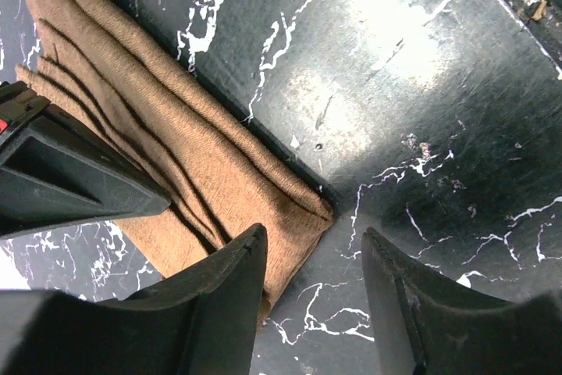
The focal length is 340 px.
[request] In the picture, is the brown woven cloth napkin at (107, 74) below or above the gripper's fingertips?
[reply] The brown woven cloth napkin at (107, 74) appears above the gripper's fingertips in the picture.
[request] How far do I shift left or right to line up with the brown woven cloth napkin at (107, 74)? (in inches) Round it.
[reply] Roughly 5 in to the left.
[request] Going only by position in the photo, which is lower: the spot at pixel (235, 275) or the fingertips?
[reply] In the photo, the spot at pixel (235, 275) appears lower than the fingertips.
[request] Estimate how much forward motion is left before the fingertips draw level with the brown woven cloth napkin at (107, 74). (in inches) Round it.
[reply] 4 in along the approach axis.
